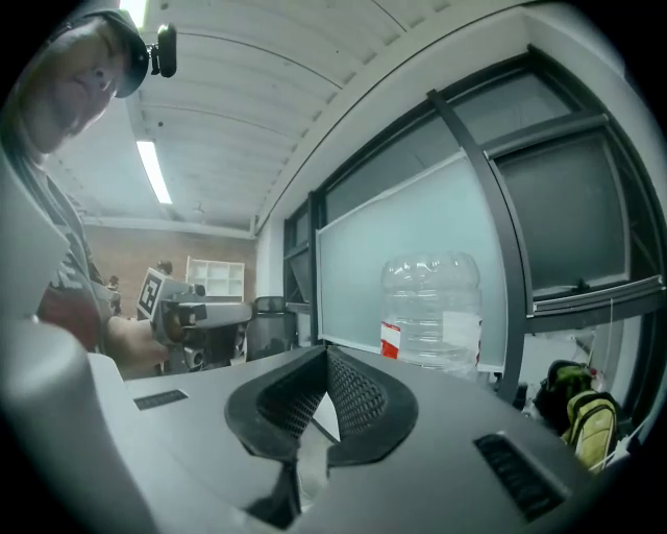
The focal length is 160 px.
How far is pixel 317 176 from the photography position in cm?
166.0

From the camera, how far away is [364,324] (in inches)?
47.76

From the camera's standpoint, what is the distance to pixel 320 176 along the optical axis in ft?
5.45

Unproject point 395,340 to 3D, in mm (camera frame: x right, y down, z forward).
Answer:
(127, 151, 288)

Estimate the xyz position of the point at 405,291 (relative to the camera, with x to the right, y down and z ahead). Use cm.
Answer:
(14.3, 5.0, 28.8)

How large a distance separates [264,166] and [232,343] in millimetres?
2172

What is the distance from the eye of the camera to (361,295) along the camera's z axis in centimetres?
126.0

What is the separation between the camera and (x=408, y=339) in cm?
26.7

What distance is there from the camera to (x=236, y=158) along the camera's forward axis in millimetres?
1493

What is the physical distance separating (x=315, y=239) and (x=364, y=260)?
76.9 centimetres

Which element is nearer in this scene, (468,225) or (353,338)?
(468,225)

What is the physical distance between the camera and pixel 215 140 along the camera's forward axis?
117.9 cm

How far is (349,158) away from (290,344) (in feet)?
6.21

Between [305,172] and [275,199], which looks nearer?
[305,172]

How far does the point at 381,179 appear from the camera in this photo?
3.939 feet

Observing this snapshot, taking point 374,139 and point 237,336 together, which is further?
point 374,139

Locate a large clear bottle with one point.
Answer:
[431, 312]

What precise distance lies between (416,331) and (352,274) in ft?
3.58
